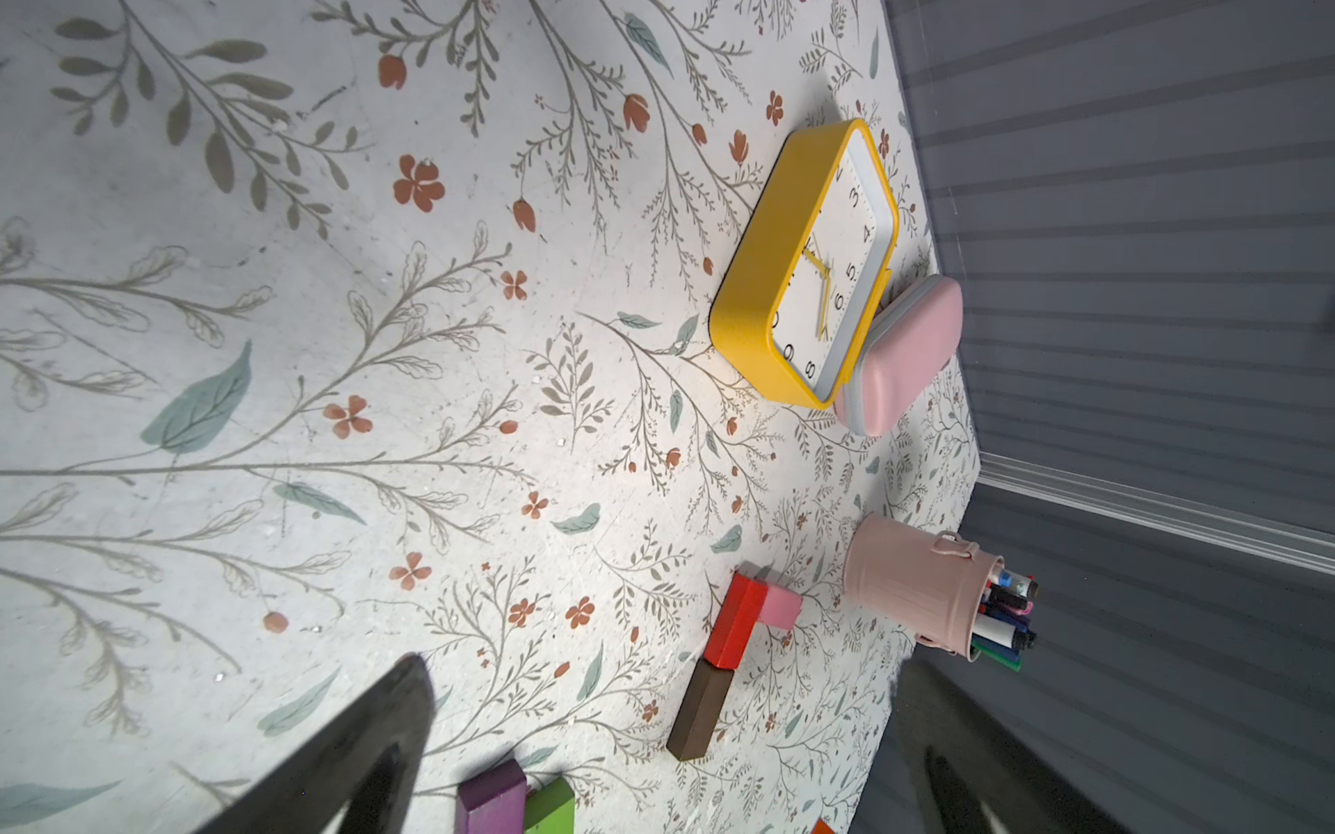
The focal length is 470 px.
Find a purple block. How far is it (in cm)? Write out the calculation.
Location: (494, 794)
Opposite edges: (457, 796), (526, 796)
Size in the image = 526 - 457 = 69 px
True size ≈ 3.1 cm
Depth = focal length * true size / size in the image = 470 * 3.1 / 69 = 21.1 cm
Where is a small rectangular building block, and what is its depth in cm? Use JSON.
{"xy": [744, 600], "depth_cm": 32.8}
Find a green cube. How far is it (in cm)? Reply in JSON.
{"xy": [549, 809], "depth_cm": 24.0}
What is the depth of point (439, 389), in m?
0.18
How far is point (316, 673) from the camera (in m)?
0.17
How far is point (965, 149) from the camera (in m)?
0.43
